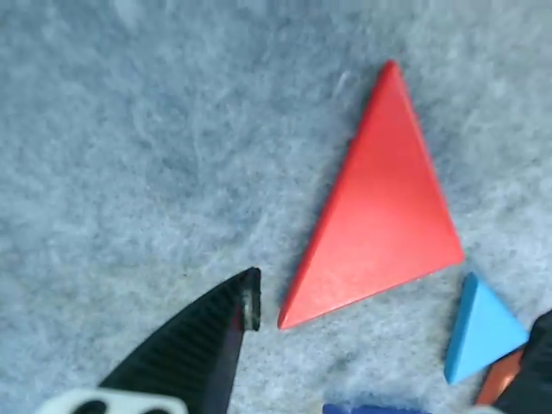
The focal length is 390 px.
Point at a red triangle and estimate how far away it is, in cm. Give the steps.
Location: (385, 233)
Edges: (332, 192), (460, 247)
Apparent size = √((460 − 332)² + (247 − 192)²) = 139 px
Real size ≈ 4.7 cm
Distance from the camera = focal length × real size ÷ apparent size = 390 × 4.7 ÷ 139 = 13.2 cm
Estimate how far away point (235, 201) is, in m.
0.131
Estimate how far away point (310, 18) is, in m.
0.111
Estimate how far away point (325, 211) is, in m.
0.128
